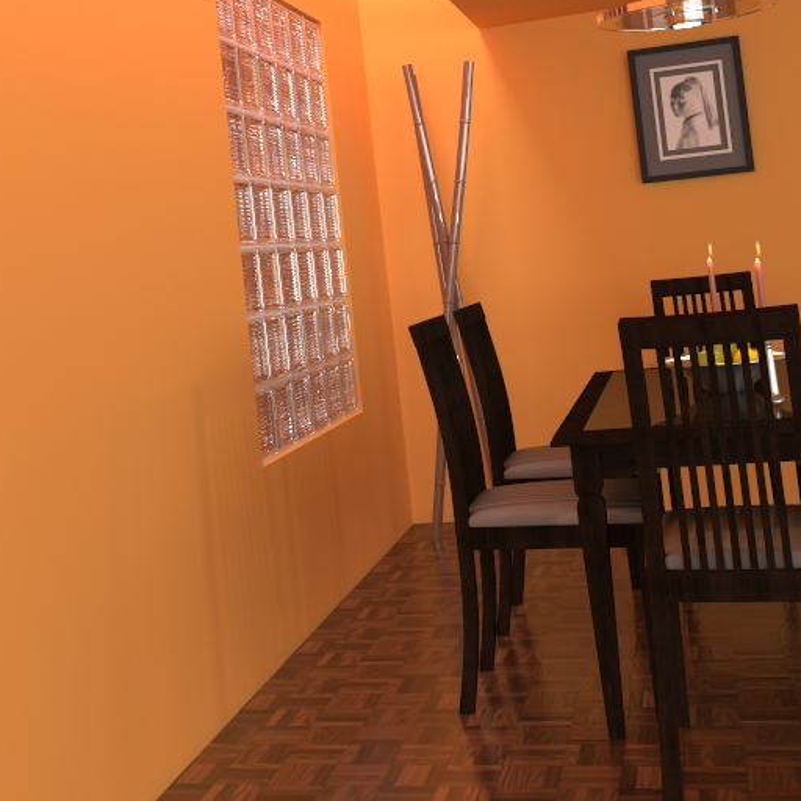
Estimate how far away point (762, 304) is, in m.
2.778
